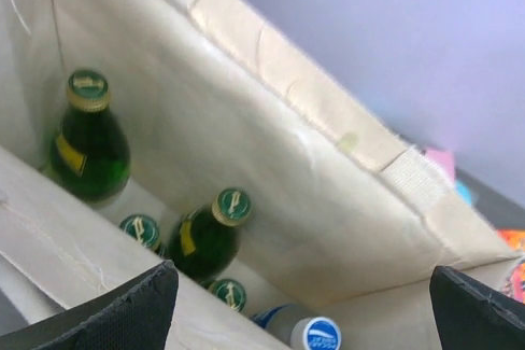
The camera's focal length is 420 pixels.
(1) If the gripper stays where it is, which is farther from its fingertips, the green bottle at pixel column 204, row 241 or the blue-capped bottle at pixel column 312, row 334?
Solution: green bottle
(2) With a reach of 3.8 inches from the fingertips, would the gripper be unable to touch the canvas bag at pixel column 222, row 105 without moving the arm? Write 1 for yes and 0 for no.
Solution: 1
